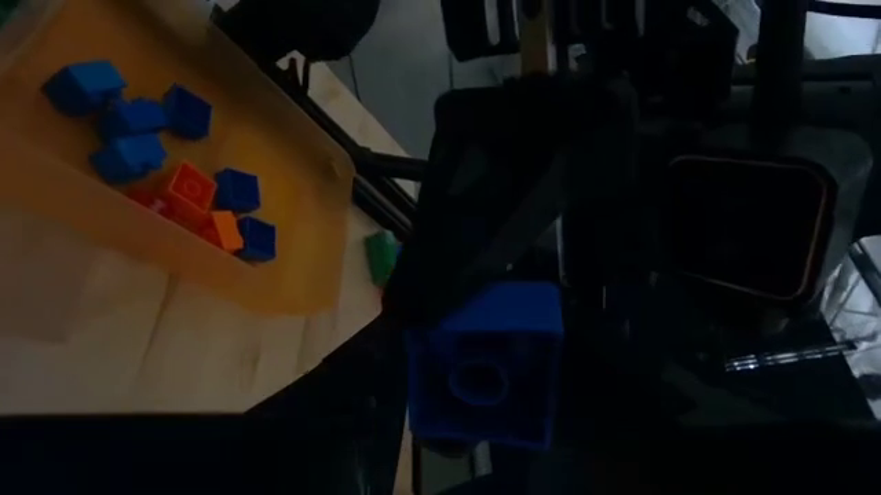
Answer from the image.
| the small blue brick at (84, 87) actual length (inches) | 2 |
